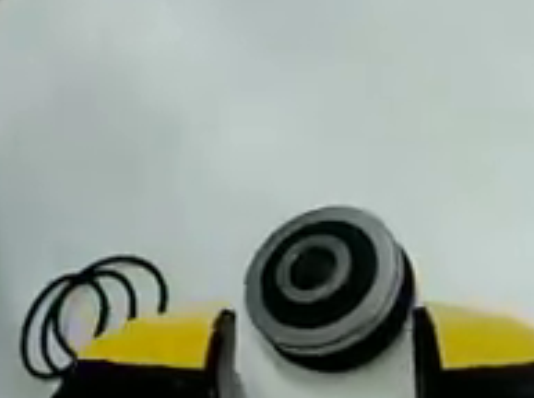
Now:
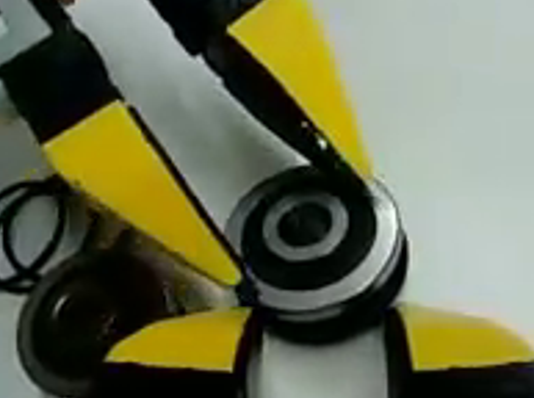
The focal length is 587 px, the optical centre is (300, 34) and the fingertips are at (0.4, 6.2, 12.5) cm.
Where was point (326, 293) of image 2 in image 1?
[337, 327]
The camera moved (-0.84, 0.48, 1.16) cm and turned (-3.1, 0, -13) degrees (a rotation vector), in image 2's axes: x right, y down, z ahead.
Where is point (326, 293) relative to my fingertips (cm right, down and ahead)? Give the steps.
In image 1: (337, 327)
Lens distortion: too large to triangulate
Depth by eye ~ 11.3 cm
Right of the camera ~ 0.5 cm
Down from the camera ~ 5.4 cm
Offset = (right, down, depth) - fingertips = (0.5, 5.4, 11.3) - (0.4, 6.2, 12.5) = (0.1, -0.8, -1.2) cm
Is that point where the fingertips would close? yes
